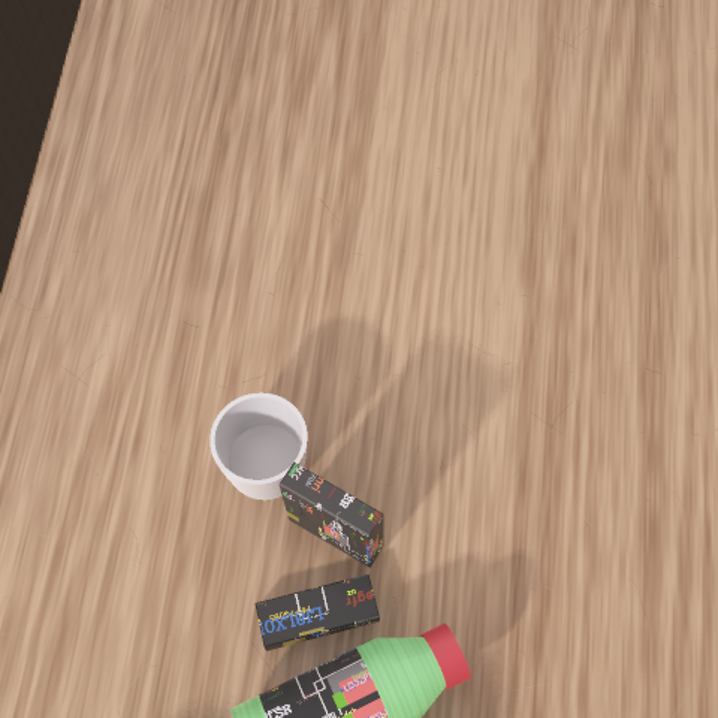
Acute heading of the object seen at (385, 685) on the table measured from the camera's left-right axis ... 25°
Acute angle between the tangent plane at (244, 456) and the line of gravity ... 90°
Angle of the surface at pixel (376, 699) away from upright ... 75°
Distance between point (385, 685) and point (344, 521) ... 8.1 cm
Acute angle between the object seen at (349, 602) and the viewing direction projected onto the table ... 78°
